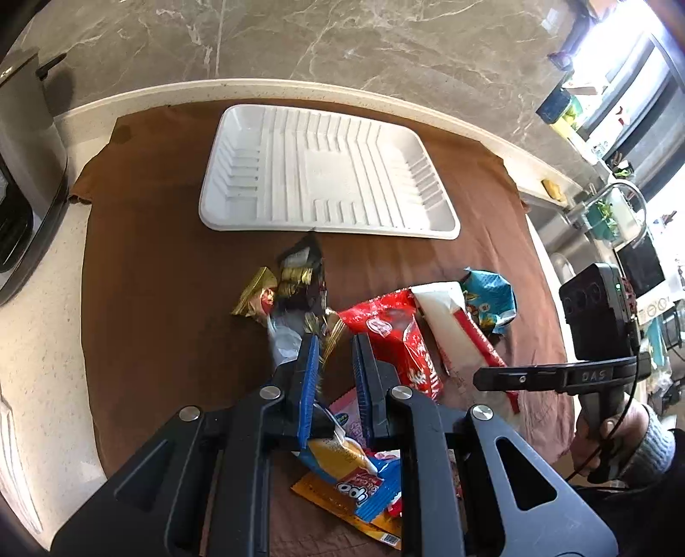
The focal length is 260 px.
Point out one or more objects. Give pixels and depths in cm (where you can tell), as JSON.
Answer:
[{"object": "black sesame packet", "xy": [299, 287]}, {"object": "white ribbed tray", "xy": [325, 171], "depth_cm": 30.1}, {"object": "red packet", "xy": [394, 334], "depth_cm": 17.4}, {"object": "marble wall", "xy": [299, 38]}, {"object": "gold-and-red packet", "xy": [254, 294], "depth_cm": 20.4}, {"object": "sink tap", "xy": [644, 206]}]

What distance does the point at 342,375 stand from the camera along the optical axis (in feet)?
0.678

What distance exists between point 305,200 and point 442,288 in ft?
0.536

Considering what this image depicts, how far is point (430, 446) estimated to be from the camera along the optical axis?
0.054m

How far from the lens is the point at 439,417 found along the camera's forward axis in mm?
65

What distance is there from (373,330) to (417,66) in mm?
383

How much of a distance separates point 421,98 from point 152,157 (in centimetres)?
40.6

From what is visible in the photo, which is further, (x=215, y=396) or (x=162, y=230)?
(x=162, y=230)

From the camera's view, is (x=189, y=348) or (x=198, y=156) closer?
(x=189, y=348)

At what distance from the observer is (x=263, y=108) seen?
0.286 m

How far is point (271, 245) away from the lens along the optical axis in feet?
0.782

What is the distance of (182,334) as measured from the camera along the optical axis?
0.594 ft

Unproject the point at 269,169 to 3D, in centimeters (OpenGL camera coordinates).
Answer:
(-7.3, 12.2, -27.9)

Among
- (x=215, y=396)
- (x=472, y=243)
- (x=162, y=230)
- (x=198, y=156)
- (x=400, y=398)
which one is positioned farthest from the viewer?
(x=472, y=243)

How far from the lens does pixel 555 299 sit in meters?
0.353

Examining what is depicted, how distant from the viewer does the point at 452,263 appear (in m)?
0.297

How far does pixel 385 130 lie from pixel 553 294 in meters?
0.401

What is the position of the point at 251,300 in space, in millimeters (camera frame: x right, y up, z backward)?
(-63, -18, -198)
